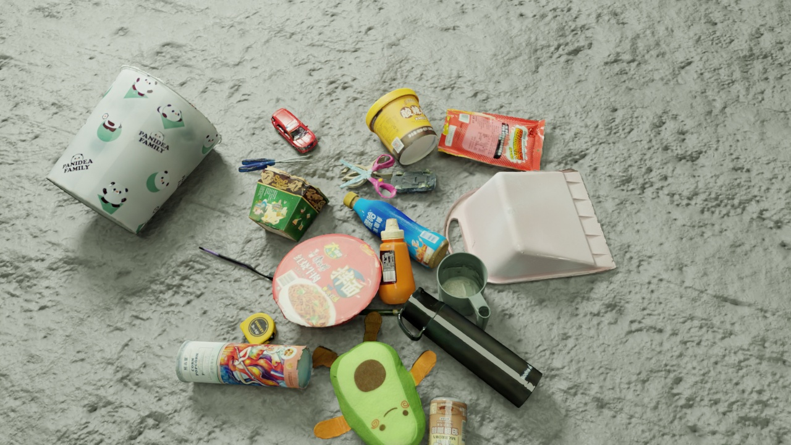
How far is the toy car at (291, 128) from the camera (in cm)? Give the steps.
Edges: (274, 112), (313, 148)
Actual size parallel to the image plane ≈ 11.2 cm
Size in pixels = √((313 − 274)² + (148 − 112)²) = 53 px
Focal length ≈ 570 px
Distance = focal length × actual size ÷ size in pixels = 570 × 11.2 ÷ 53 = 120.5 cm
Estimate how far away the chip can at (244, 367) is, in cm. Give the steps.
Edges: (176, 360), (312, 368)
Actual size parallel to the image plane ≈ 22.7 cm
Size in pixels = √((312 − 176)² + (368 − 360)²) = 136 px
Distance = focal length × actual size ÷ size in pixels = 570 × 22.7 ÷ 136 = 95.1 cm
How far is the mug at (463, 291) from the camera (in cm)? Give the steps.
Edges: (472, 254), (478, 326)
Actual size parallel to the image plane ≈ 12.3 cm
Size in pixels = √((478 − 472)² + (326 − 254)²) = 72 px
Distance = focal length × actual size ÷ size in pixels = 570 × 12.3 ÷ 72 = 97.4 cm
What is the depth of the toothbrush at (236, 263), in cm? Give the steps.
Edges: (198, 247), (272, 279)
Actual size parallel to the image plane ≈ 15.4 cm
Size in pixels = √((272 − 198)² + (279 − 247)²) = 81 px
Distance = focal length × actual size ÷ size in pixels = 570 × 15.4 ÷ 81 = 108.4 cm
